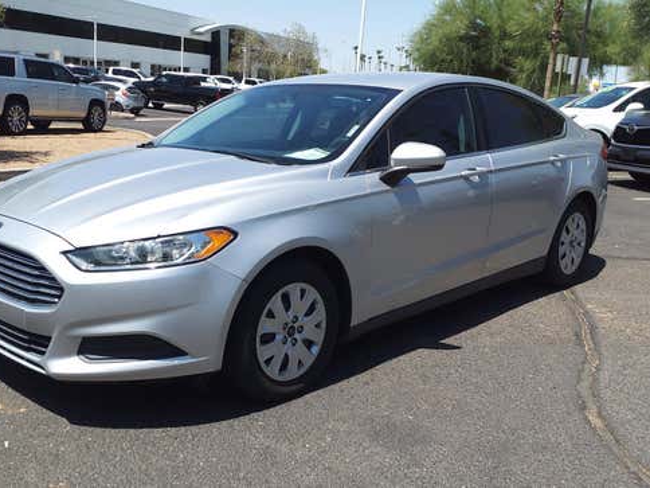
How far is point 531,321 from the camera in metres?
5.07

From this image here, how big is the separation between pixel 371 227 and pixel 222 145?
110 centimetres

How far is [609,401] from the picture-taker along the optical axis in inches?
152

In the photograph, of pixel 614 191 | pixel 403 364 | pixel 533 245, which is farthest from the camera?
pixel 614 191

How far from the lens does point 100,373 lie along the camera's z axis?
10.2ft

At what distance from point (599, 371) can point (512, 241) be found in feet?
3.74

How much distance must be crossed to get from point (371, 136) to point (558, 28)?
3045cm

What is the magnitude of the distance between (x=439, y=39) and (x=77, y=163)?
151 feet

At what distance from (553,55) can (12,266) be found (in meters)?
32.2

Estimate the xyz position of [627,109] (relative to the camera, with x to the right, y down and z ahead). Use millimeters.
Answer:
(5560, -2470, 13554)

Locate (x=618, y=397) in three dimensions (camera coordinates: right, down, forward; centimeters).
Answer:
(156, 81, 391)

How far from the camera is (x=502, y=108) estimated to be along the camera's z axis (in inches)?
203

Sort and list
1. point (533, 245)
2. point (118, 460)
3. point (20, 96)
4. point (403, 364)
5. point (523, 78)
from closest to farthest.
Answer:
point (118, 460) < point (403, 364) < point (533, 245) < point (20, 96) < point (523, 78)

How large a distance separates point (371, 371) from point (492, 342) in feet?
3.22

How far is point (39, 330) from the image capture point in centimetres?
312

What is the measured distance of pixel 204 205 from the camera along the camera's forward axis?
3.27 meters

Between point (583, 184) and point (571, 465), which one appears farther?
point (583, 184)

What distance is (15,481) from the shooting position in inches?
110

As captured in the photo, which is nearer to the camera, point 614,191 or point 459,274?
point 459,274

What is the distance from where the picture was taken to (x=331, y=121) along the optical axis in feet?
13.8

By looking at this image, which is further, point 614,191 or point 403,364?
point 614,191

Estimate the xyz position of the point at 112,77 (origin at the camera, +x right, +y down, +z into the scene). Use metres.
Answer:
(-10.16, -7.95, 33.90)

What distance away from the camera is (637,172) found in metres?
11.7
